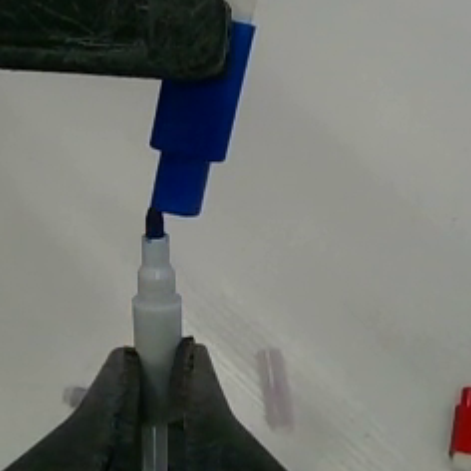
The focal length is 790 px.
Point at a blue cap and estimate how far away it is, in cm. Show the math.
Location: (194, 110)
Opposite edges: (158, 107), (232, 124)
Span in the image = sqrt((232 - 158)**2 + (124 - 107)**2) = 76 px
Physical span ~ 1.2 cm
Depth = focal length * physical span / span in the image = 790 * 1.2 / 76 = 12.5 cm
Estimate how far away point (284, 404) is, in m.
0.41
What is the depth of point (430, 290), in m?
0.41
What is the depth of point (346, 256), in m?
0.43
